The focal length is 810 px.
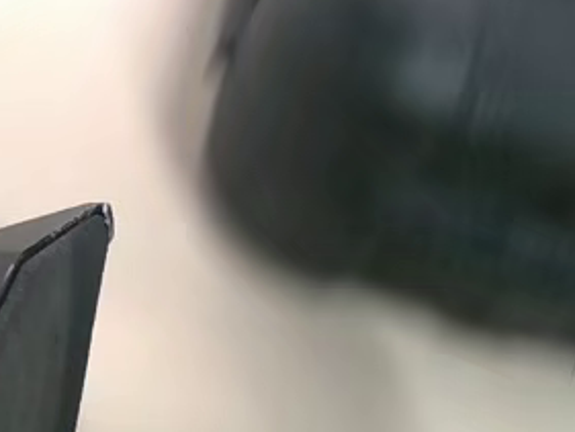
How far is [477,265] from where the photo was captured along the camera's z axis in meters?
0.146

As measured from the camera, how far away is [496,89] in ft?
0.442

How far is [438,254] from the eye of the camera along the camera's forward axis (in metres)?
0.145

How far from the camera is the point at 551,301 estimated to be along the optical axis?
0.484ft

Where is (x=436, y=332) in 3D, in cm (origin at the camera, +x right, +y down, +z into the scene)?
(2.7, 2.1, 14.6)

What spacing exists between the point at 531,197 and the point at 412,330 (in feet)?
0.104

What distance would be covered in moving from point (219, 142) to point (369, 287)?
39 mm

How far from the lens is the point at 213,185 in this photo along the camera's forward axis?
5.82 inches

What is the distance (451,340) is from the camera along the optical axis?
0.145 m

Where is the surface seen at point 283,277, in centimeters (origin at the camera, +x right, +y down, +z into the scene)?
(-0.1, 1.1, 14.2)

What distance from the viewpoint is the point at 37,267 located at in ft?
0.259

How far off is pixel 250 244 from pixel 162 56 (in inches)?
1.77

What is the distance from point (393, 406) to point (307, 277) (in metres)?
0.027

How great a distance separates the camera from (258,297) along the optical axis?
0.138m

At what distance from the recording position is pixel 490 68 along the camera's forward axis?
13.6cm

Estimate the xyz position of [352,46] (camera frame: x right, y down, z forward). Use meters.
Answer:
(0.011, -0.028, 0.134)
